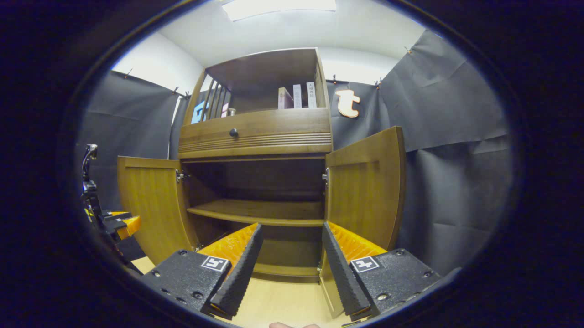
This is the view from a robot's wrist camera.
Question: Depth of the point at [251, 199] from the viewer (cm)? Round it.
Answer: That's 66 cm.

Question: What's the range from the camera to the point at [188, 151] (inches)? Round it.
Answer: The camera is 15 in from the point at [188, 151].

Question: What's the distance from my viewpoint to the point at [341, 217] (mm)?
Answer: Looks like 258 mm.

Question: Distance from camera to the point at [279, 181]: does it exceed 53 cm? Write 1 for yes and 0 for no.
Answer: 1

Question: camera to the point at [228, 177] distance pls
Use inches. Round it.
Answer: 27 in from the camera.

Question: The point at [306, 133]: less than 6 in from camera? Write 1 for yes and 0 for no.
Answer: 0

